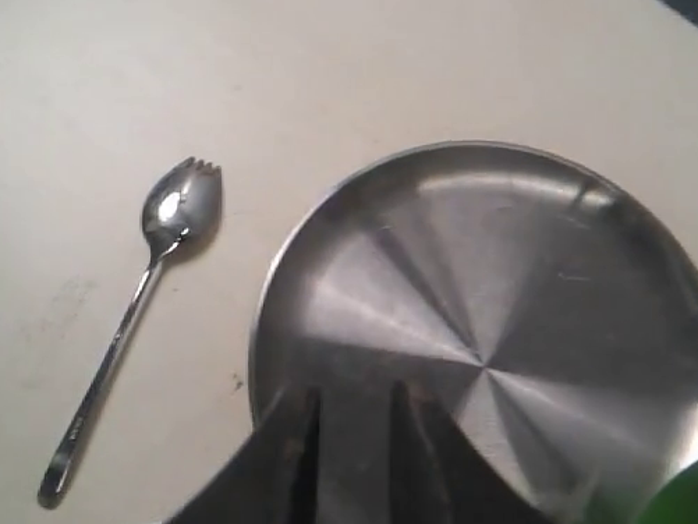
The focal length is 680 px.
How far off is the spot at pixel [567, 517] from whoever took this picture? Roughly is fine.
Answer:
0.36 m from the camera.
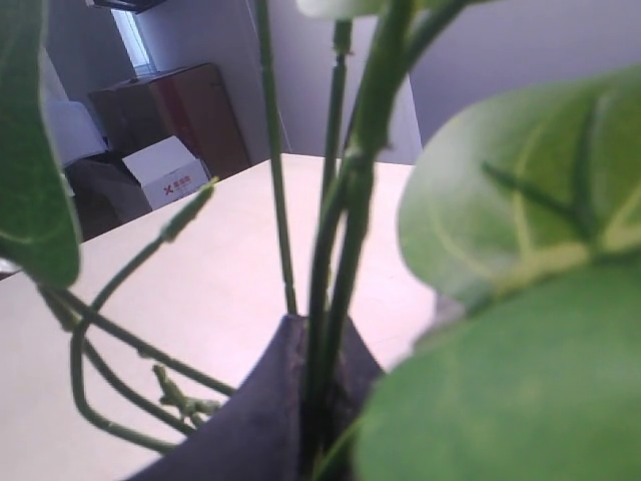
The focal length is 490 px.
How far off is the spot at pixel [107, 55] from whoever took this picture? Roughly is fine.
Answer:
2.04 m from the camera.
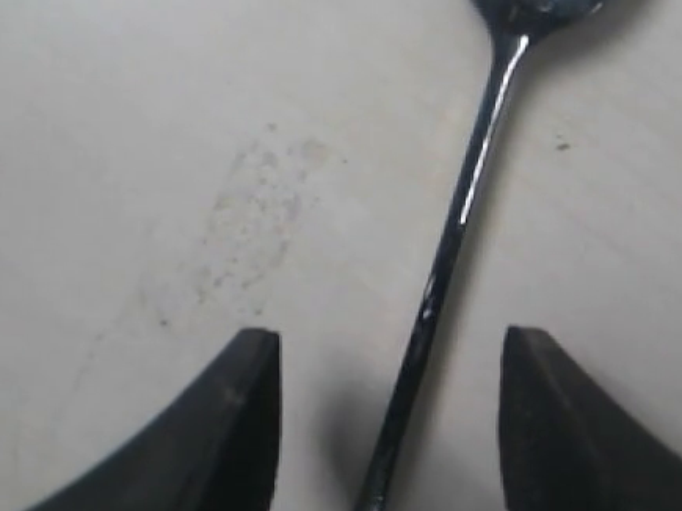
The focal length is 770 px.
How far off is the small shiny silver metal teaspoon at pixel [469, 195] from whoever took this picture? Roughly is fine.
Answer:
0.14 m from the camera.
